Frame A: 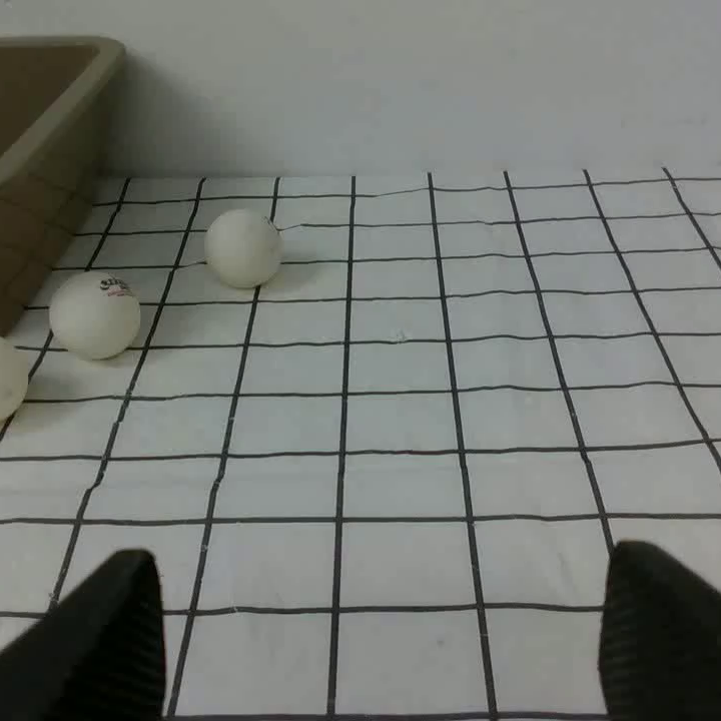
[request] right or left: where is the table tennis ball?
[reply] left
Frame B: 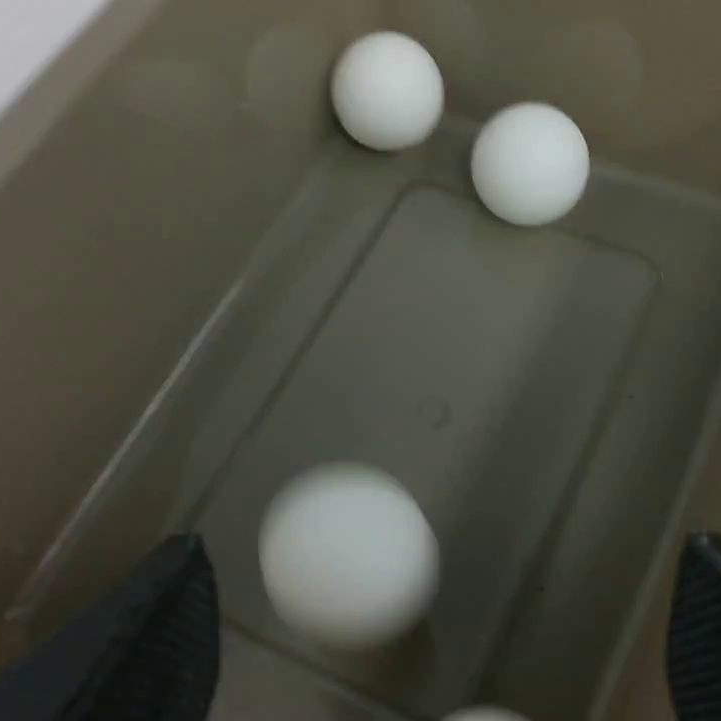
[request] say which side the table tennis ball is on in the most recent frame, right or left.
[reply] right
